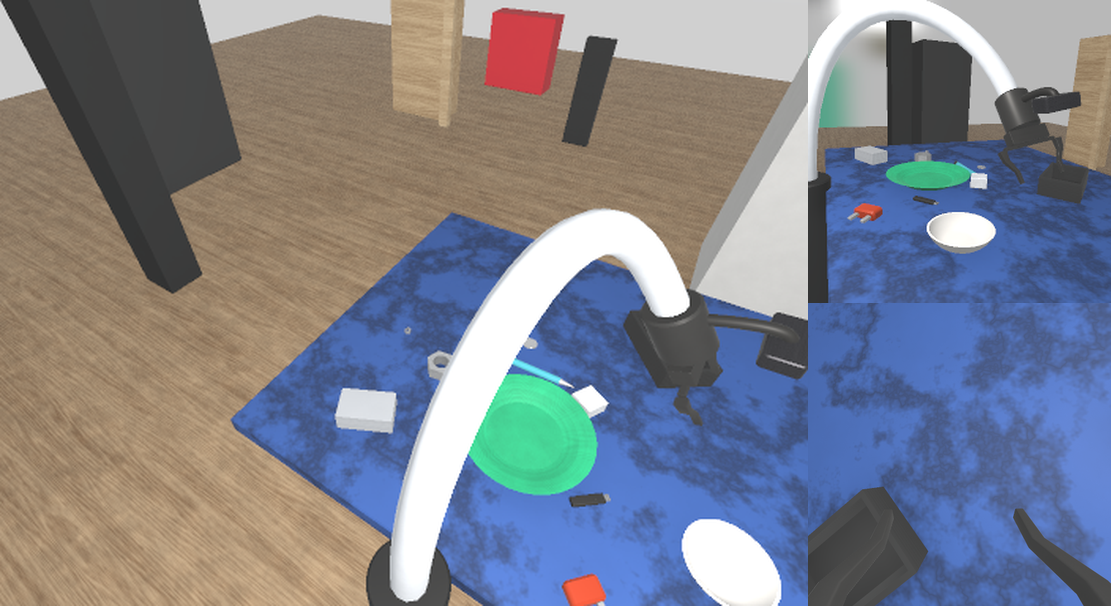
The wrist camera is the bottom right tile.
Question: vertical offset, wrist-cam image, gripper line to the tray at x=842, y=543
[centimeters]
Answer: 8.2 centimeters down

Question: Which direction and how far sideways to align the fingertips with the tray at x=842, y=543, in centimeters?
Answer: 11.4 centimeters left

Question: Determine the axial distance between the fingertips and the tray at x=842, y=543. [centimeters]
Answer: 3.6 centimeters

